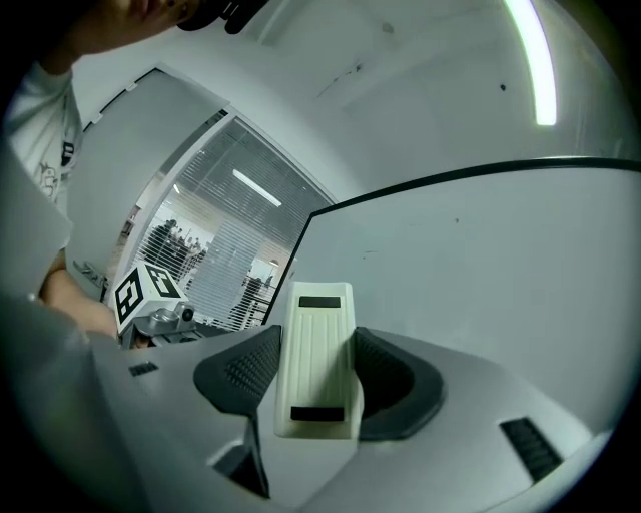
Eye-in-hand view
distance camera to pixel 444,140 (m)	1.315
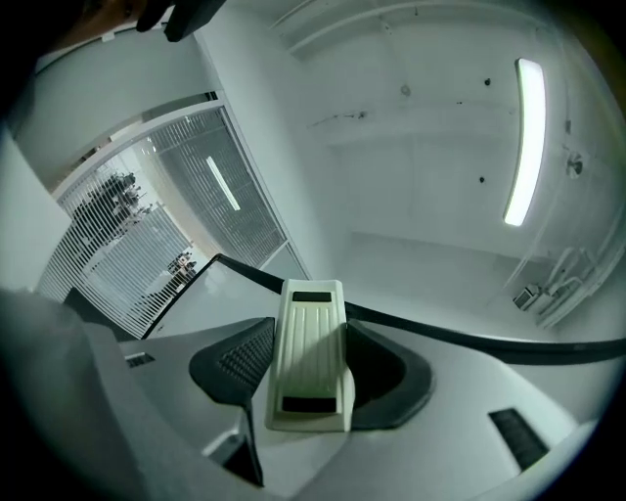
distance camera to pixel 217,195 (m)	0.866
